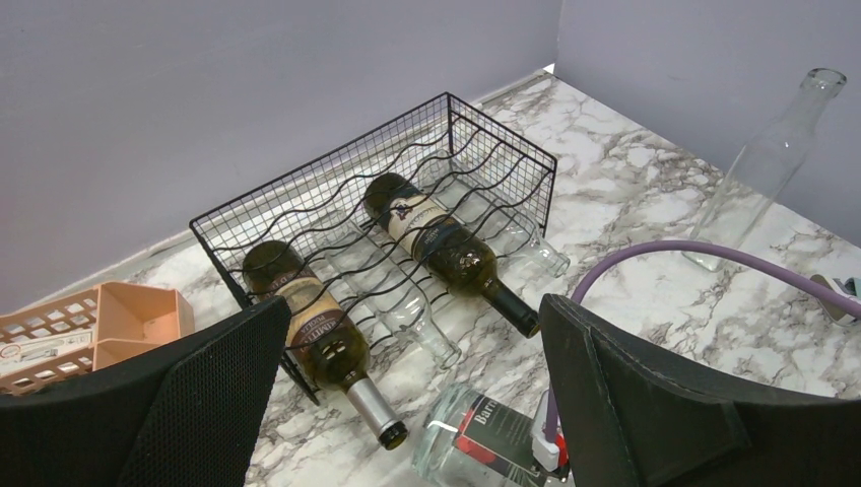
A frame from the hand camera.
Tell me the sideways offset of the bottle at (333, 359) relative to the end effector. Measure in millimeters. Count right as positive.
-95
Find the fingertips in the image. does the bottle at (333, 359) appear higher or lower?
lower
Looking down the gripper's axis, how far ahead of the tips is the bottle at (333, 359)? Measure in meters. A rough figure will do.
0.12
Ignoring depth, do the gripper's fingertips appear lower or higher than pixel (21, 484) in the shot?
higher
